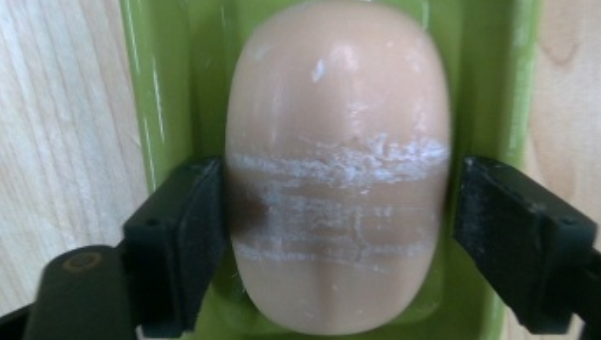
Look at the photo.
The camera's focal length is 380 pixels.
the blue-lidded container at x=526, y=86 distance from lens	Not visible
true distance the spot at pixel x=531, y=285 to the spot at pixel x=7, y=210	148 mm
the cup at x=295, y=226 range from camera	Not in frame
pixel of the soap	x=338, y=163
